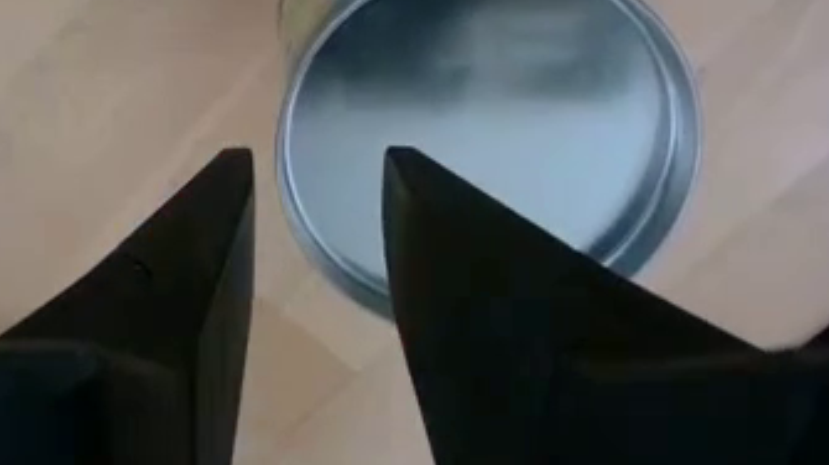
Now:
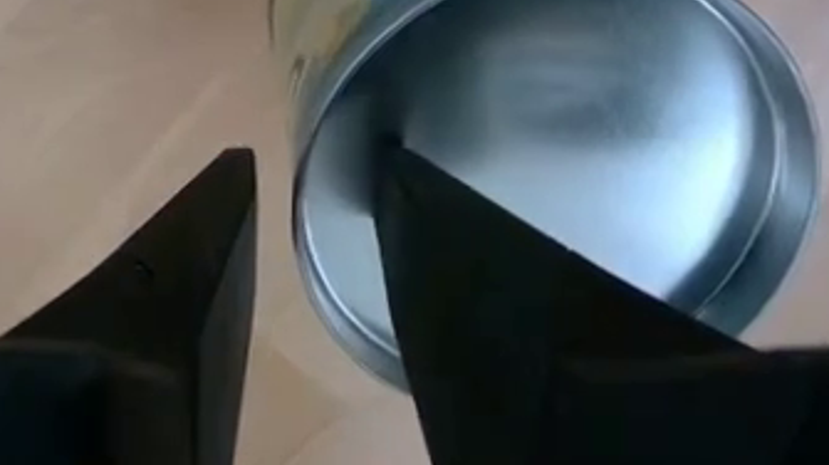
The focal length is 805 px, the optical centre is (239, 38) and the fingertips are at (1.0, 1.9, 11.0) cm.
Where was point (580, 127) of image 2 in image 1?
[519, 99]
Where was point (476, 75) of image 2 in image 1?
[430, 57]
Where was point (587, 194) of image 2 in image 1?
[529, 159]
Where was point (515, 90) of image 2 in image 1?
[462, 68]
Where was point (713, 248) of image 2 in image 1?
[626, 207]
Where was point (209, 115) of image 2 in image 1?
[246, 98]
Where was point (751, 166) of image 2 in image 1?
[656, 139]
